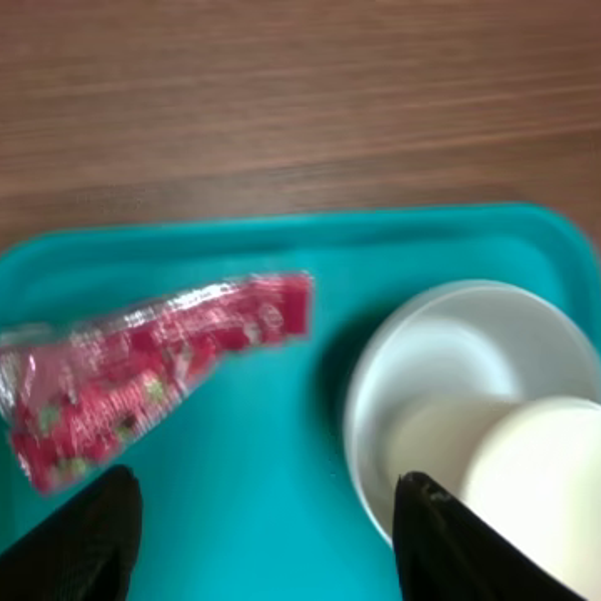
Prompt: For 'the gripper does not have the red wrapper on its ___ side' to be inaccurate in the camera view, which word goes in the blank, right or left?
Response: left

Prompt: Are both of these false from the camera's view: 'the red wrapper is right of the gripper' and 'the gripper is left of the red wrapper'?
Response: yes

